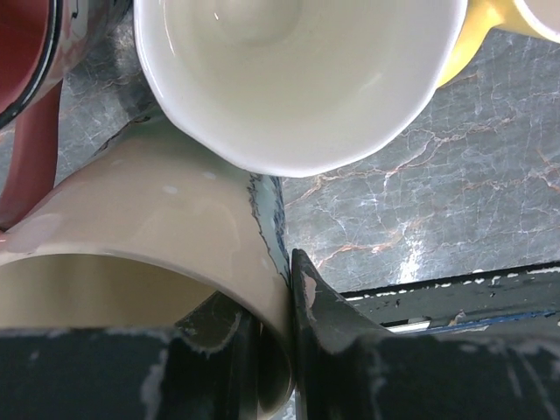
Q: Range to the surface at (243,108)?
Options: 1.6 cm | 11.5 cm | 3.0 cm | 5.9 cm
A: 11.5 cm
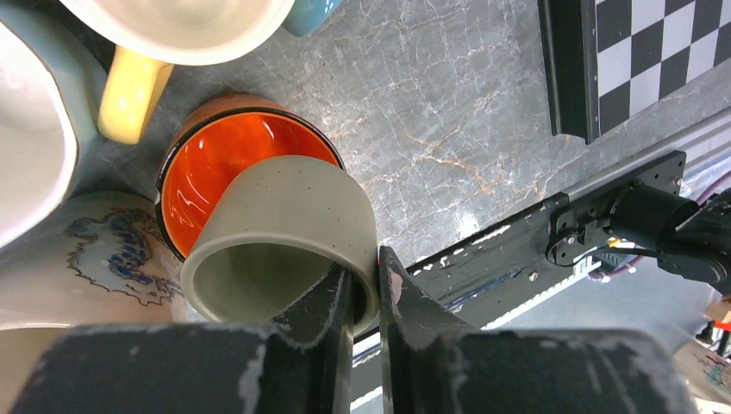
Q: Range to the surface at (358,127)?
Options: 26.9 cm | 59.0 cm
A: 26.9 cm
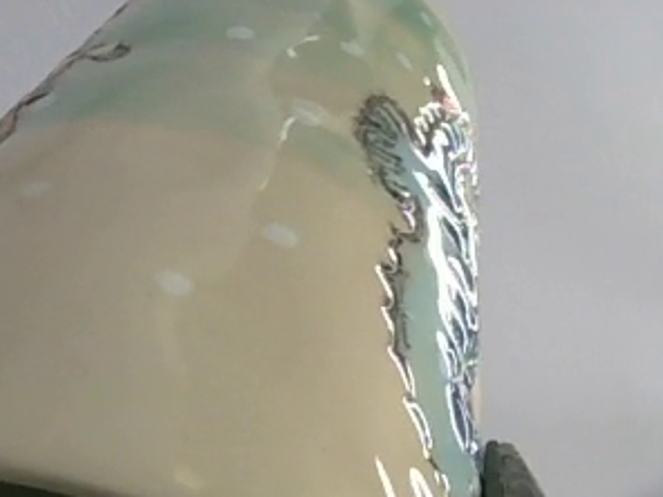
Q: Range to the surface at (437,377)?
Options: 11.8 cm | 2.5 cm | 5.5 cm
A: 11.8 cm
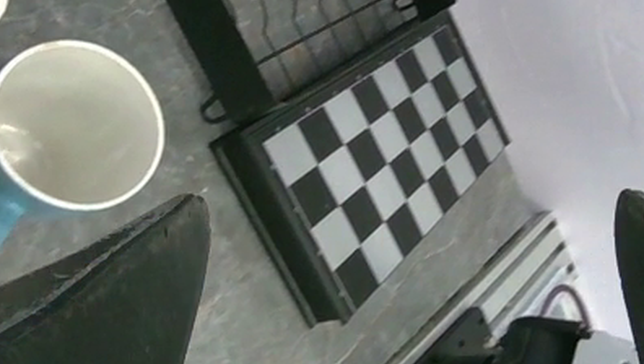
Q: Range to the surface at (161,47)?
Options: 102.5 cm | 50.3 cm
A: 50.3 cm
